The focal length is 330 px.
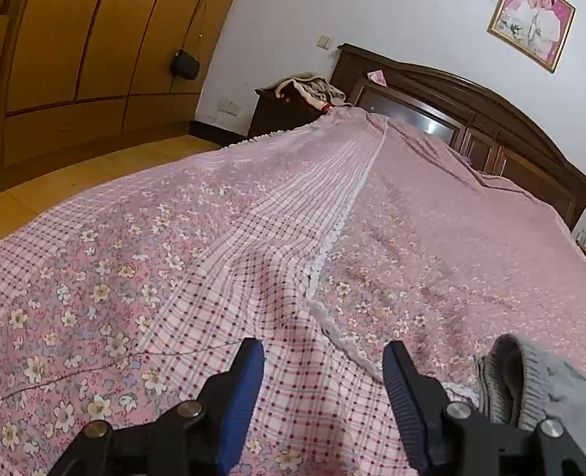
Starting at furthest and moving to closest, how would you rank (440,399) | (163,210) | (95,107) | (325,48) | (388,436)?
(325,48), (95,107), (163,210), (388,436), (440,399)

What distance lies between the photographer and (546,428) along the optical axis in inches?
2.04

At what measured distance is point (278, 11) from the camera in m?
2.030

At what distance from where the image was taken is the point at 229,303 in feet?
0.611

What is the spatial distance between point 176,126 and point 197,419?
2.582 metres

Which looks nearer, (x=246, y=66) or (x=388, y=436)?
(x=388, y=436)

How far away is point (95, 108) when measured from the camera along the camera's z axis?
1.486 m

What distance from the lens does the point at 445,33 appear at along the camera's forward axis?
1.722m

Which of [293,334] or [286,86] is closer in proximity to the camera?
[293,334]

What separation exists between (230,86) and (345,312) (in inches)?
98.96

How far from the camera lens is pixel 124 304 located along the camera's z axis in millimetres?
148

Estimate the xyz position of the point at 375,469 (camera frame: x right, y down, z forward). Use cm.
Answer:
(4.1, 12.1, 13.5)

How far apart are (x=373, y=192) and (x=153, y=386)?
0.510 meters

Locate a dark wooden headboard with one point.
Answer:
(467, 113)

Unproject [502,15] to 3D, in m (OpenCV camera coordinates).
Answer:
(1.394, -1.607, 1.508)

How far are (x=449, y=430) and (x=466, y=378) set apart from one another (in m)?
0.164

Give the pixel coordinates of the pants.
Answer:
[579,400]

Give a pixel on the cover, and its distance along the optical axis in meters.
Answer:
(149,299), 0.159 meters

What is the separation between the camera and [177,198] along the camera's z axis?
0.250 m

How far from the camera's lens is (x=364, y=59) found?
193.9cm
